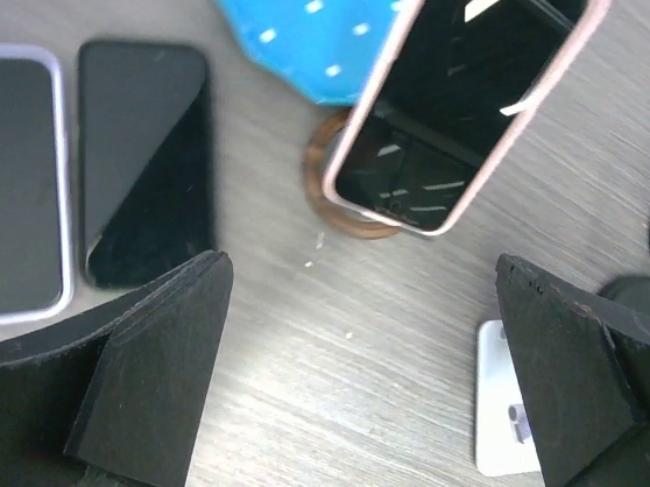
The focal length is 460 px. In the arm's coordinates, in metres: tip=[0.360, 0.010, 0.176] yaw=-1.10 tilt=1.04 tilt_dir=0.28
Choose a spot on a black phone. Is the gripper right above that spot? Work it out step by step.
Black phone: at (35, 190)
Going straight down, the gripper lands at: (289, 269)
Error right in the picture ≈ -0.143 m
Error up in the picture ≈ 0.044 m
Picture right, in the arm's axes = (cos(yaw), sin(yaw)) = (cos(-1.10), sin(-1.10)) = (0.454, -0.891)
Picture up, in the arm's axes = (-sin(yaw), cos(yaw)) = (0.891, 0.454)
Move = error right × picture right + error up × picture up = -0.143 × (0.454, -0.891) + 0.044 × (0.891, 0.454) = (-0.026, 0.147) m
Target = tip + move = (0.360, 0.010) + (-0.026, 0.147) = (0.334, 0.157) m
Length of the move = √((-0.026)² + 0.147²) = 0.149 m
Lined up (within 0.02 m)? 0.149 ≥ 0.02, so no
